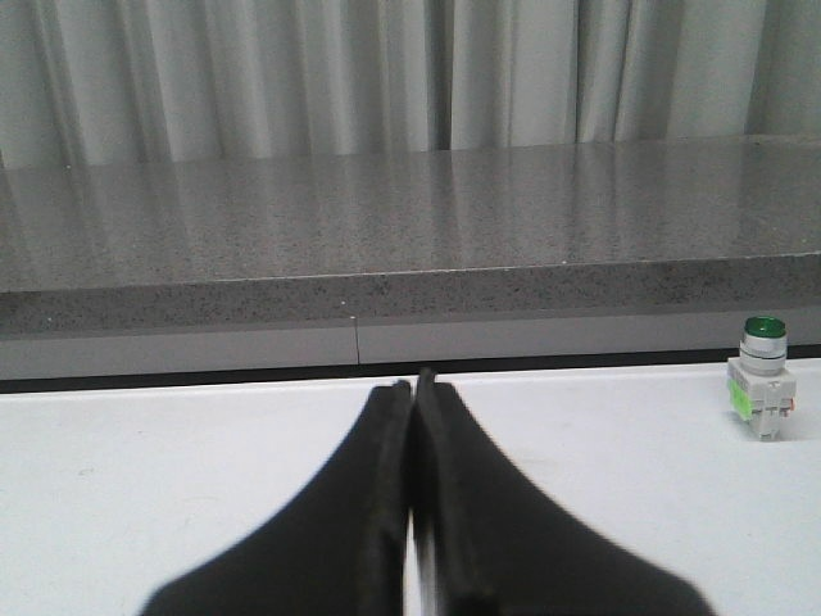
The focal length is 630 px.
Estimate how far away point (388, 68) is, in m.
1.072
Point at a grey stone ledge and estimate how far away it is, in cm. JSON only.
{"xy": [384, 243], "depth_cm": 58.6}
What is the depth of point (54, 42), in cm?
104.9
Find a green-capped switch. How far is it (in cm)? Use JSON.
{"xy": [762, 395], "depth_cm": 41.9}
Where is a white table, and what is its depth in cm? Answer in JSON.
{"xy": [155, 462], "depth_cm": 44.5}
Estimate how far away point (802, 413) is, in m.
0.459
